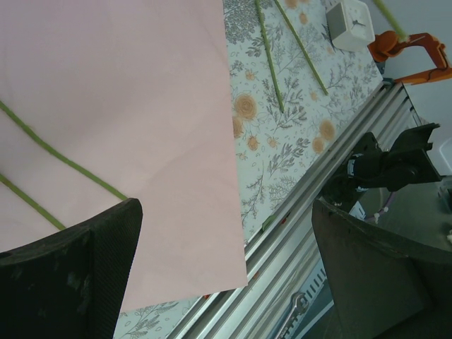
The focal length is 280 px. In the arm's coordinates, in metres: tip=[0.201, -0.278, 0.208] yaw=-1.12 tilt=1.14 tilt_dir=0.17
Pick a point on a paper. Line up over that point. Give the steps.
Paper: pixel (118, 81)
Where the gripper would land: (139, 214)
Offset right in the picture: about -0.036 m
Offset up in the picture: about 0.152 m
Picture right, in the arm's axes = (cos(yaw), sin(yaw)) = (cos(-1.12), sin(-1.12)) = (0.436, -0.900)
Picture up, in the arm's axes = (-sin(yaw), cos(yaw)) = (0.900, 0.436)
Move = offset right * picture right + offset up * picture up = -0.036 * (0.436, -0.900) + 0.152 * (0.900, 0.436) = (0.121, 0.099) m
New position = tip + move = (0.201, -0.278) + (0.121, 0.099) = (0.322, -0.179) m
Length of the move = sqrt(0.121^2 + 0.099^2) = 0.156 m
Lined up to begin with (within 0.02 m)? 0.156 >= 0.02, so no
